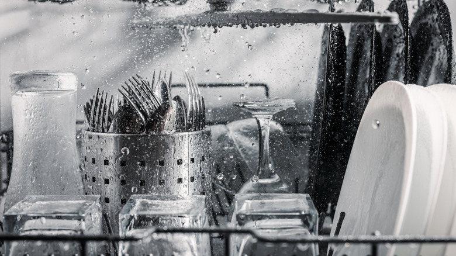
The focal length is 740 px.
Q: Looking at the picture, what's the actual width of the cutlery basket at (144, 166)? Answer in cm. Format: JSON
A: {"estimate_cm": 11.9}
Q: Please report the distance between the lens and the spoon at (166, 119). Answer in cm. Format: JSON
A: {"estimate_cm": 68.2}
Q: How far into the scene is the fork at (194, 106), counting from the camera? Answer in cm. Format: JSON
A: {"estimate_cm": 70.5}
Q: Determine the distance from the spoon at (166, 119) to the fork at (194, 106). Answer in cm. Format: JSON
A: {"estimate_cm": 3.6}
